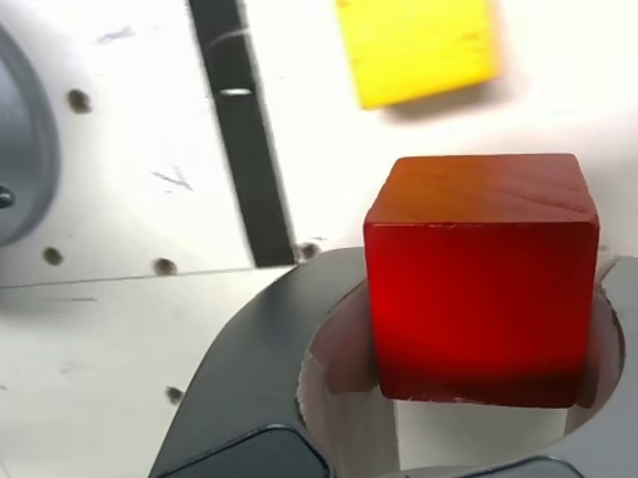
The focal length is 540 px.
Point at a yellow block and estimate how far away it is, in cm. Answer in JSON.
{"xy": [418, 29], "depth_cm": 14.3}
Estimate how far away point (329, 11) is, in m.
0.18
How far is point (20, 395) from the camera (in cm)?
27.2
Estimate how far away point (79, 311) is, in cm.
24.5
